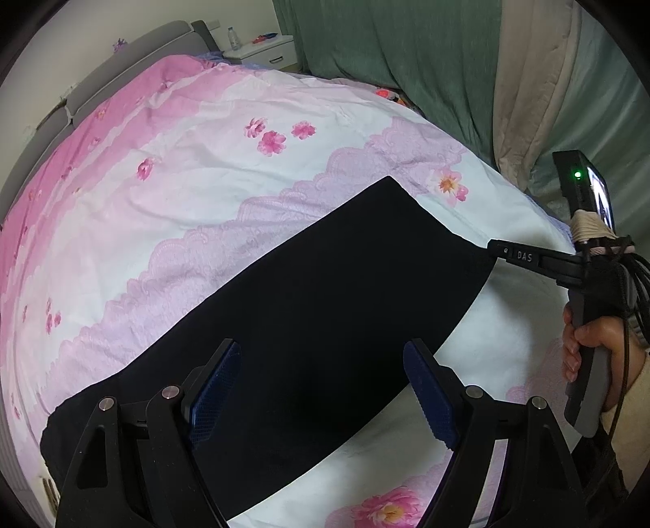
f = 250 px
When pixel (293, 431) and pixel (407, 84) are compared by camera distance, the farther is pixel (407, 84).
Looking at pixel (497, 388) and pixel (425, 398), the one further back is pixel (497, 388).
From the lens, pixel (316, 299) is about 0.253 metres away.
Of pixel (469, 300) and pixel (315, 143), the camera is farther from pixel (315, 143).
